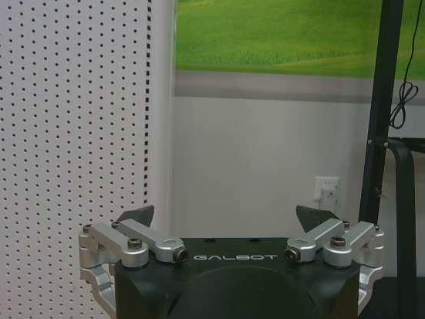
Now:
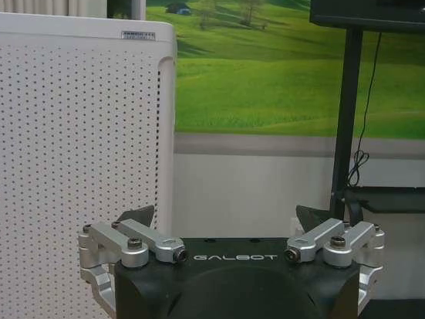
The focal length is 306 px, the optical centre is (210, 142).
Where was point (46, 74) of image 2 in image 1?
out of view
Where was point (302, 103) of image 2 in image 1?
[330, 35]
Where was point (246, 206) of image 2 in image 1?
[262, 162]
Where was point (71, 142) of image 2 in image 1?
[23, 9]
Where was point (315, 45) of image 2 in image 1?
out of view
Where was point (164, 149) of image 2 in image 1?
[158, 26]
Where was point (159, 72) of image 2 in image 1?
out of view
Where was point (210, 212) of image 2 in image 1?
[219, 169]
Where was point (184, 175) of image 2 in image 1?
[188, 123]
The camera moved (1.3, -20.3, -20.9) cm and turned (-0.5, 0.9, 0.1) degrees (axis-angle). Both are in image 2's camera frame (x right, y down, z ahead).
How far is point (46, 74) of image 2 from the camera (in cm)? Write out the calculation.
In image 1: out of view, so can't triangulate
Depth by eye ≈ 63.5 cm
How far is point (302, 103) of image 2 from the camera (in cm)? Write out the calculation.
In image 1: (330, 35)
Lens distortion: small
Corrected for the turn = (330, 35) rotated by (0.5, -0.9, -0.1) degrees = (325, 32)
Shift in y = 32 - 103 = -71 px
Pixels from centre = 32 - 142 = -110 px
Depth = (focal length * move down - pixels from centre * move ahead) / shift = (306 * (-20.3) - (-110) * (-20.9)) / (-71) = (-6211.8 - 2299) / (-71) = -8510.8 / (-71) = 119.9 cm
